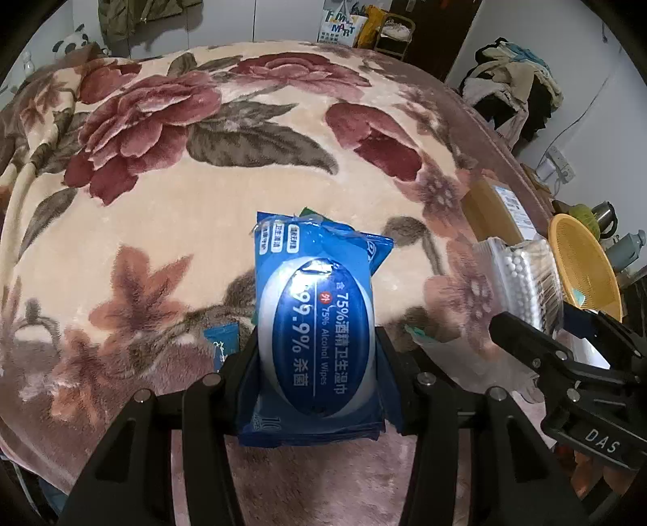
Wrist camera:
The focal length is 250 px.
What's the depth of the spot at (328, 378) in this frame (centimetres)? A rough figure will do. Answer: 9 cm, roughly.
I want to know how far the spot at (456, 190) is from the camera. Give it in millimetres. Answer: I'd say 409 mm.
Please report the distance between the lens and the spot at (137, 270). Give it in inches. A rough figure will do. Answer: It's roughly 10 in from the lens.
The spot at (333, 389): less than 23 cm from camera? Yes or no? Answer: yes
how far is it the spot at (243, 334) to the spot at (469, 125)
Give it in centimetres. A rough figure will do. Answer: roughly 76 cm
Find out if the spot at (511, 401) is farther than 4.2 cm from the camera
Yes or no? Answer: yes
